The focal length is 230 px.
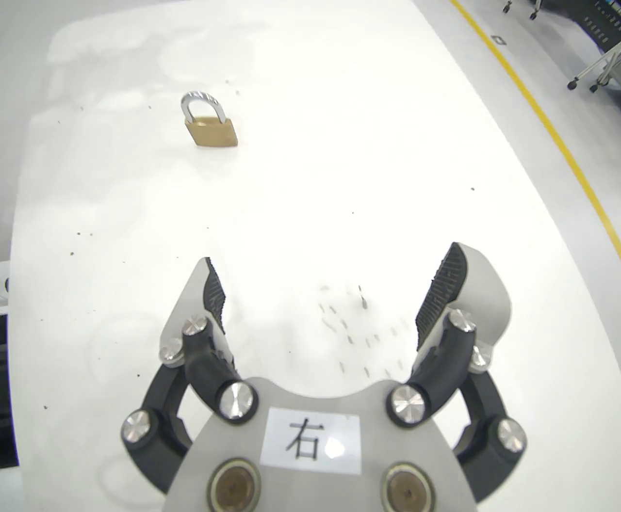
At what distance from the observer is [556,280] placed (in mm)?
236

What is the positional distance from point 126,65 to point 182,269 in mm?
319

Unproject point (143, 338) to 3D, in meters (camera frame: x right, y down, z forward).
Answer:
(-0.151, 0.085, 0.194)

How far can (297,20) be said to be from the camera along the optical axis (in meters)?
0.34

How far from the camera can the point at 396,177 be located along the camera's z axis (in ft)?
0.85

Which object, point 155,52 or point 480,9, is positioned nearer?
point 155,52

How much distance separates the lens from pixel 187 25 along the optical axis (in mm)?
326

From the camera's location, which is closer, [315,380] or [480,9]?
[315,380]

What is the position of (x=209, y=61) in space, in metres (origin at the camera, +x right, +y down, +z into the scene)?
(-0.143, -0.252, 0.302)

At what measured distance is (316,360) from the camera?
195mm

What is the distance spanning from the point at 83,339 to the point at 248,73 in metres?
0.35

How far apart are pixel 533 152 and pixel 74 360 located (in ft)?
6.69

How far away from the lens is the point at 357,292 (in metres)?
0.21

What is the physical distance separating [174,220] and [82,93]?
0.25m

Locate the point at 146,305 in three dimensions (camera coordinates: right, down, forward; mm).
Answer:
(-153, 57, 202)

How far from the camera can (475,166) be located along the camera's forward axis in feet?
0.91

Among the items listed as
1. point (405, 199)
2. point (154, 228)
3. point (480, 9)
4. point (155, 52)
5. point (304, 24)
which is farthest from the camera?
point (480, 9)

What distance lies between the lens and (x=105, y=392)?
0.18 m

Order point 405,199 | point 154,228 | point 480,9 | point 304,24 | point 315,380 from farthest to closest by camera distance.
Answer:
point 480,9
point 304,24
point 405,199
point 154,228
point 315,380

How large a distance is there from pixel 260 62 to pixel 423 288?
354 millimetres

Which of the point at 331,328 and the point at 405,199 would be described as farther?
the point at 405,199

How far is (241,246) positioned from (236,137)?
0.440ft

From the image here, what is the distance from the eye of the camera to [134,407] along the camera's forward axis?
0.581ft
